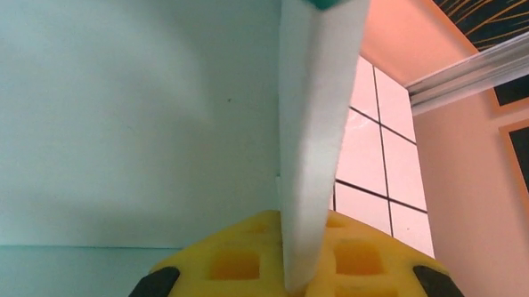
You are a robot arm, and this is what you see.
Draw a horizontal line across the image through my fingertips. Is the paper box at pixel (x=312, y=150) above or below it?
Above
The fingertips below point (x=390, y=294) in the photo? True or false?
False
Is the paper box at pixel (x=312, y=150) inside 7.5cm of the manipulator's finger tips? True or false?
True
